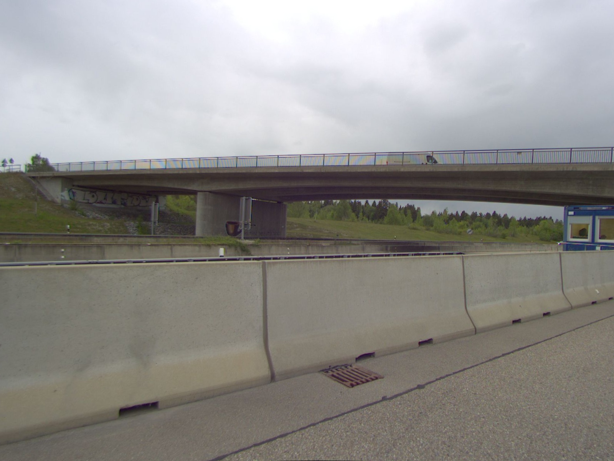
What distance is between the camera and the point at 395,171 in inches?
1294

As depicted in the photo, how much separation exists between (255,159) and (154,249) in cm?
2016

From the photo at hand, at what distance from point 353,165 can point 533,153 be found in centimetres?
1570

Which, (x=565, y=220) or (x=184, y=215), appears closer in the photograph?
(x=565, y=220)

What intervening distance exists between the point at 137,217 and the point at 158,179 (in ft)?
37.9

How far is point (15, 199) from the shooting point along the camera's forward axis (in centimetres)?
4941

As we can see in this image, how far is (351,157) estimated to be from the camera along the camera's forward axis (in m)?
34.7

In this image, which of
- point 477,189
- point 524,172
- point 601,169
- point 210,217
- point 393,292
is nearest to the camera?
point 393,292

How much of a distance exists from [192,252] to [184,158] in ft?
77.4

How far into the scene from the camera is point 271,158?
3838 centimetres

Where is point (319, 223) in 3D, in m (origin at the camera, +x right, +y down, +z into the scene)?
(2.53, -1.26, 74.81)

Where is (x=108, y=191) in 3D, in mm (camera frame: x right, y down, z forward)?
(-29818, -5629, 58034)

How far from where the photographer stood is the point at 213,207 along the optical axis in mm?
44795

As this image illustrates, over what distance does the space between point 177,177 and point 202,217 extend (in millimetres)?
6285

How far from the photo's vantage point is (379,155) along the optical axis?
33670mm

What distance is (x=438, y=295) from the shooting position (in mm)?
5489

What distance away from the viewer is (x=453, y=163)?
31.1 meters

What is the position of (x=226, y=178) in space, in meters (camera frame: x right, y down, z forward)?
(-9.03, -5.65, 43.20)

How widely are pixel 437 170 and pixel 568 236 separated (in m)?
14.3

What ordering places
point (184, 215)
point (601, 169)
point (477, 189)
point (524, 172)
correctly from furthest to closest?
point (184, 215), point (477, 189), point (524, 172), point (601, 169)

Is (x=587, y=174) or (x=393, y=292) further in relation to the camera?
(x=587, y=174)

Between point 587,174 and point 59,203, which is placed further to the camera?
point 59,203

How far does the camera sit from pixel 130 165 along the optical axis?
47.3 meters
